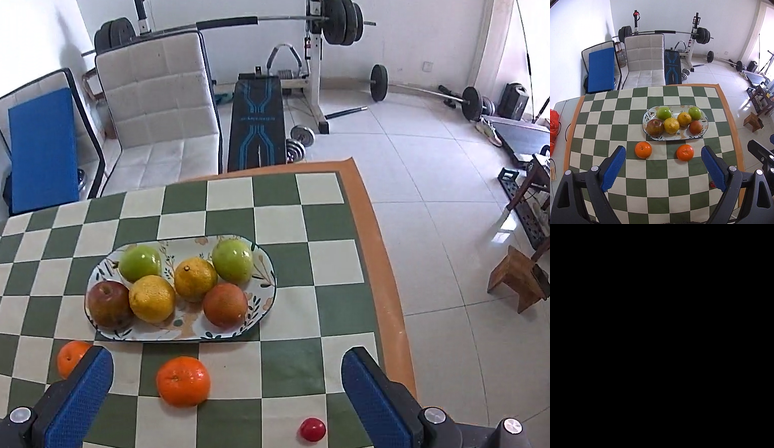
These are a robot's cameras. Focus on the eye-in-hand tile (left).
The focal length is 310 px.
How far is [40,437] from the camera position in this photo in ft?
0.157

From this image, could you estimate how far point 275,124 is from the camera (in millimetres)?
1628

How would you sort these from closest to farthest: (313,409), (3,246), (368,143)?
(313,409) < (3,246) < (368,143)

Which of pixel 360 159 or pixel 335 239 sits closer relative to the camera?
pixel 335 239

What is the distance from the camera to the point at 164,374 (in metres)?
0.307

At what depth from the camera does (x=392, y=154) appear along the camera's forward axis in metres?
1.773

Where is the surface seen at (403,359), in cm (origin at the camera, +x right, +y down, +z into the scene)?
(17.8, 17.2, 36.3)

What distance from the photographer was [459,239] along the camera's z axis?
139.7 centimetres

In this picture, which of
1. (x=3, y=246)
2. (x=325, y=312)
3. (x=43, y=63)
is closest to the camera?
(x=325, y=312)

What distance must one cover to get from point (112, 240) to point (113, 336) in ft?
0.613

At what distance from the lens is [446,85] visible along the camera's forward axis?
224.4cm

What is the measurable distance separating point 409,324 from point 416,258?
32.4cm

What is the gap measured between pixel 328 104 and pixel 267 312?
2.015 m

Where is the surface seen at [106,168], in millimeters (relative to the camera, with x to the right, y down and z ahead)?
(-674, -243, 1125)

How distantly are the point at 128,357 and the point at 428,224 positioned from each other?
1.477 meters

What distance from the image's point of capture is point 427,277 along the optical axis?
126.3cm

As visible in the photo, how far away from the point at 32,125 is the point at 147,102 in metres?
0.448

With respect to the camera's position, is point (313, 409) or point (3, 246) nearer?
point (313, 409)

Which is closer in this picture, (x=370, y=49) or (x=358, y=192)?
(x=358, y=192)

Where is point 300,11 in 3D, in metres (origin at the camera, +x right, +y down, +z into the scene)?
(0.230, -1.415, 1.736)

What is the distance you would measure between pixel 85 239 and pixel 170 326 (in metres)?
0.250

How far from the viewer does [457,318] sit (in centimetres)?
114.0

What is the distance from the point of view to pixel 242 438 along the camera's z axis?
30.2cm
